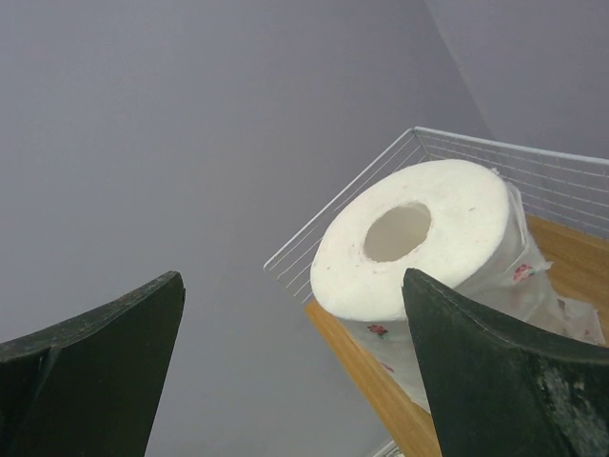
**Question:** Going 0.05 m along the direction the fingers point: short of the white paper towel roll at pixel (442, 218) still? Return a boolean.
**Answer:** false

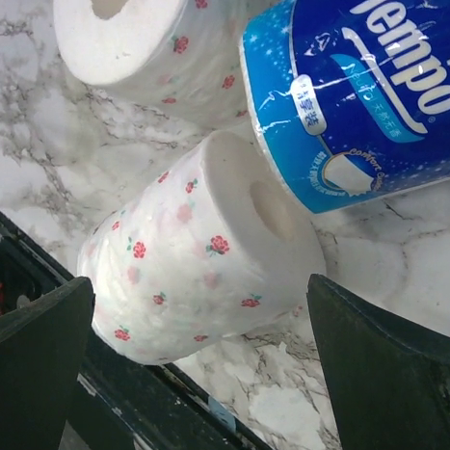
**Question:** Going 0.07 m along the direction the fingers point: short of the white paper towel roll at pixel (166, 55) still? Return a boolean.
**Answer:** true

